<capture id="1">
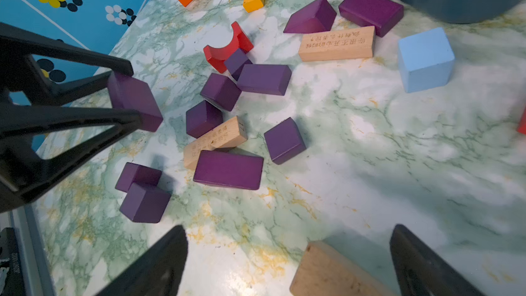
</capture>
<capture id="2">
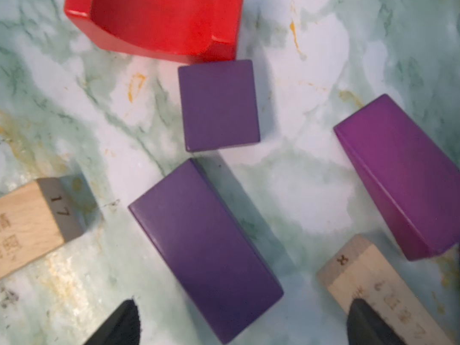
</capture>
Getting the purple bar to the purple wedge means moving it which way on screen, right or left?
Right.

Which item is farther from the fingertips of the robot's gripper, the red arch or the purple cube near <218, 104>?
The red arch.

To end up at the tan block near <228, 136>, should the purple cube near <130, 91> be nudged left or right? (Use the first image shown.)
Right.

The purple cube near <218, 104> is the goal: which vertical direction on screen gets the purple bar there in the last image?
Up.

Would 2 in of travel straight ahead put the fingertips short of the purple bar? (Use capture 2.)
No.

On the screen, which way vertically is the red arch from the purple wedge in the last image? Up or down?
Up.

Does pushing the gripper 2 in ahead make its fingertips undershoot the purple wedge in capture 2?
No.

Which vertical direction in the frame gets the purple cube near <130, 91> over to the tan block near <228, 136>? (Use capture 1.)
Down.

